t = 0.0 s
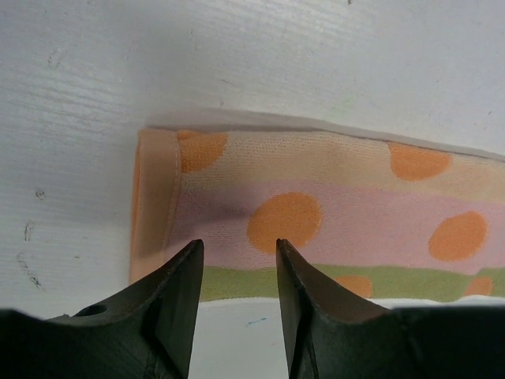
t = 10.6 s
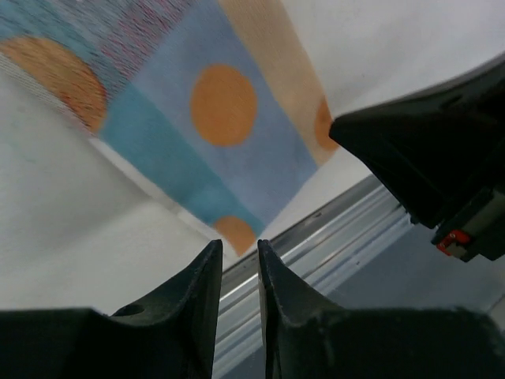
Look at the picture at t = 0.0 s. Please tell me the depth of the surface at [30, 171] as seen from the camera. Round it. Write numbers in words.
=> thirteen centimetres
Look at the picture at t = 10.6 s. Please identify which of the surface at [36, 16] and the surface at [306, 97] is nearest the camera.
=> the surface at [36, 16]
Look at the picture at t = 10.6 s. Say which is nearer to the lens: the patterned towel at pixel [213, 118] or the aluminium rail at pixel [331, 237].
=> the patterned towel
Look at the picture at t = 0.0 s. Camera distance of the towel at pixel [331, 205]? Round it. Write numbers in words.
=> eighteen centimetres
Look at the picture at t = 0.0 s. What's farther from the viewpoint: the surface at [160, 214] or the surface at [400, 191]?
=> the surface at [400, 191]
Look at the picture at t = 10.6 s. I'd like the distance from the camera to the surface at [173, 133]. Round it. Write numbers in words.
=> eighteen centimetres
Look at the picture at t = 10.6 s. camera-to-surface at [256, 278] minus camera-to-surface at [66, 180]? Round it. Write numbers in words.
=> eleven centimetres
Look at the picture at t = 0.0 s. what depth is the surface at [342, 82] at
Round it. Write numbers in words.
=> fifteen centimetres
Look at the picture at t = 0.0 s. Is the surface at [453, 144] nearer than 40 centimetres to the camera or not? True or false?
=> true
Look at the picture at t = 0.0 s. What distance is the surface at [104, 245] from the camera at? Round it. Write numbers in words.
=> sixteen centimetres
